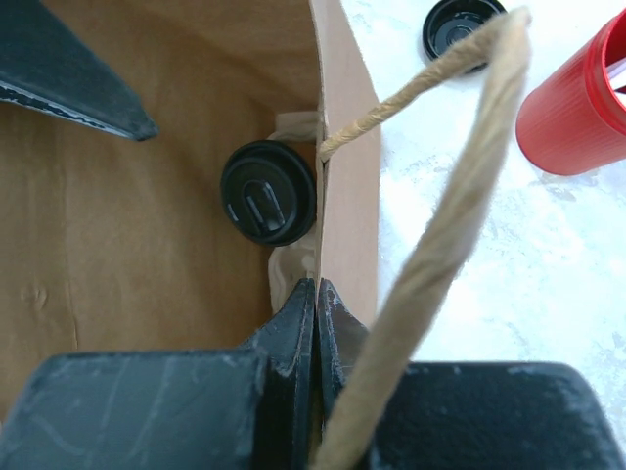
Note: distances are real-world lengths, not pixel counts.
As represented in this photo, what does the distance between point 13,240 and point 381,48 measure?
0.403 meters

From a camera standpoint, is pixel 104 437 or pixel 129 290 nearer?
pixel 104 437

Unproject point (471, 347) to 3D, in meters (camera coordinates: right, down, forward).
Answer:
(0.167, 0.117, 0.423)

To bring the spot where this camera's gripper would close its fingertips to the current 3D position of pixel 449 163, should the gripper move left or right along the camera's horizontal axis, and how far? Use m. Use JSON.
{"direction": "right", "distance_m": 0.145}

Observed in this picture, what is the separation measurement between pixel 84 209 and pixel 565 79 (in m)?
0.373

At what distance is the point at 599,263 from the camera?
0.410 metres

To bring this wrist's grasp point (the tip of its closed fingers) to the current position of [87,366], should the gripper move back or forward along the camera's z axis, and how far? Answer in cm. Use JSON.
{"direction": "back", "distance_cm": 11.6}

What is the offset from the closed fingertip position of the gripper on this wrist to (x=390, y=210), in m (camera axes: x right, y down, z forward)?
(0.080, -0.053, 0.286)

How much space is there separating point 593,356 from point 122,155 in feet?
1.581

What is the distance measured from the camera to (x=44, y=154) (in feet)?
0.624

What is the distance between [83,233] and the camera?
0.207 m

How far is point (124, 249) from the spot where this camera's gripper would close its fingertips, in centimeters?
13.8

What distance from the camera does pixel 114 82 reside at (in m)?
0.136

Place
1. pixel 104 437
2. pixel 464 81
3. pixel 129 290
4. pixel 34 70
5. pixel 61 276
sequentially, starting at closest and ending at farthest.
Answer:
1. pixel 104 437
2. pixel 34 70
3. pixel 61 276
4. pixel 129 290
5. pixel 464 81

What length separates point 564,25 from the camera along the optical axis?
16.44 inches

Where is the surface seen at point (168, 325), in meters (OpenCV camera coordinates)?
(-0.098, 0.055, 0.248)

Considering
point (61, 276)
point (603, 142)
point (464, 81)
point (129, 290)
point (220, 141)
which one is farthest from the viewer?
point (464, 81)

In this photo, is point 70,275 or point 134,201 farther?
point 134,201

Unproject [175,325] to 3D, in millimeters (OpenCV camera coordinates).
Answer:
(-96, 56, 253)

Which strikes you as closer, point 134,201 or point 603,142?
point 134,201

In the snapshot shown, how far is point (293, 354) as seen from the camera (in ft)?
0.249

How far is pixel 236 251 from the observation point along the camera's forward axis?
1.052ft

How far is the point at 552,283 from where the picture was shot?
0.415m

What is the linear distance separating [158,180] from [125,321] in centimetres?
8.8

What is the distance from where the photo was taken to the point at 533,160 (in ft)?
1.348

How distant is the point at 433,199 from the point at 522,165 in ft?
0.337

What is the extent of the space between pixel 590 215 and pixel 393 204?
211mm
